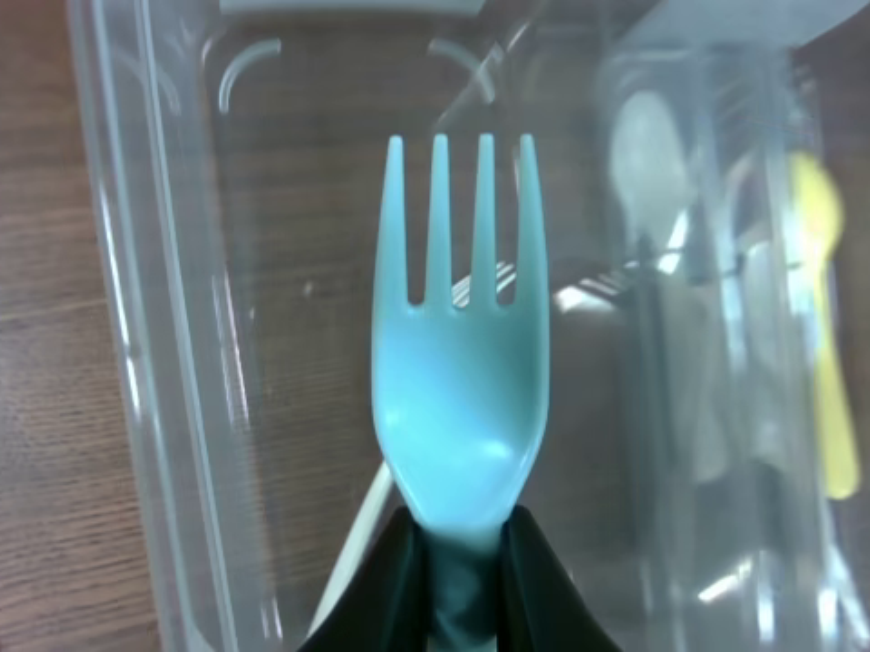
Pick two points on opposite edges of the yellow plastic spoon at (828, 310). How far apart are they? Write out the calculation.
Physical size: about 16.0 cm
Edges: (814, 160), (846, 497)
Size in pixels = sqrt((846 - 814)^2 + (497 - 160)^2) = 339 px
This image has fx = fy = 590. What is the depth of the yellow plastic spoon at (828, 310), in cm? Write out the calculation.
Distance = focal length * physical size / size in pixels = 590 * 16.0 / 339 = 27.8 cm
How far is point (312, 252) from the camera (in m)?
0.211
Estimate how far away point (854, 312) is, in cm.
28.3
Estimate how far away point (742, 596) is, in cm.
26.0
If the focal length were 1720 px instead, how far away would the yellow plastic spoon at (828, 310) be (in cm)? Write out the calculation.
Distance = focal length * physical size / size in pixels = 1720 * 16.0 / 339 = 81.2 cm
